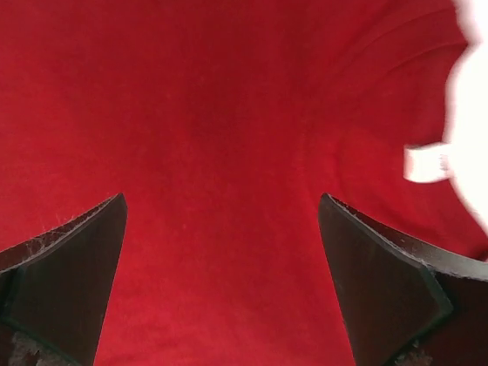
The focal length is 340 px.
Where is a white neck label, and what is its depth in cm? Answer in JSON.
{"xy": [425, 163], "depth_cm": 20.7}
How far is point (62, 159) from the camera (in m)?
0.229
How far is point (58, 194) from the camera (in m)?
0.237
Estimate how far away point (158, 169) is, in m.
0.227
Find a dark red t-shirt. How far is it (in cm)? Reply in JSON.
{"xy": [222, 86], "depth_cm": 20.7}
